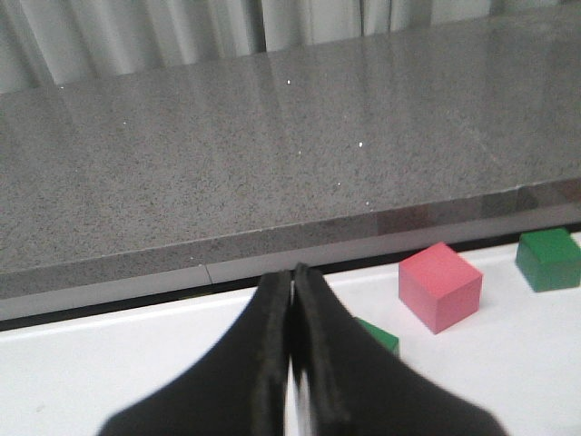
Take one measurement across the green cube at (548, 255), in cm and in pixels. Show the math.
Real size ≈ 6.4 cm
Edges: (545, 230), (552, 289)
Size in pixels = √((552 - 545)² + (289 - 230)²) = 59 px
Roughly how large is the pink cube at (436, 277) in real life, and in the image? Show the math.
Real size ≈ 8.0 cm
Edges: (422, 252), (460, 320)
Size in pixels = √((460 - 422)² + (320 - 252)²) = 78 px
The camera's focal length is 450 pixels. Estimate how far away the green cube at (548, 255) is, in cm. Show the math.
Depth = focal length · real size / size in pixels = 450 · 6.4 / 59 = 48.8 cm
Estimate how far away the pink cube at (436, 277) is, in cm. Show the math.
Depth = focal length · real size / size in pixels = 450 · 8.0 / 78 = 46.2 cm
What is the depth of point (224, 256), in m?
0.522
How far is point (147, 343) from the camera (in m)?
0.519
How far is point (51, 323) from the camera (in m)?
0.565
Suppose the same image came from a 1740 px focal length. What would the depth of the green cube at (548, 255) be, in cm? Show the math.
Depth = focal length · real size / size in pixels = 1740 · 6.4 / 59 = 188.7 cm
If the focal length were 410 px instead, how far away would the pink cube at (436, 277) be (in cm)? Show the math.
Depth = focal length · real size / size in pixels = 410 · 8.0 / 78 = 42.1 cm
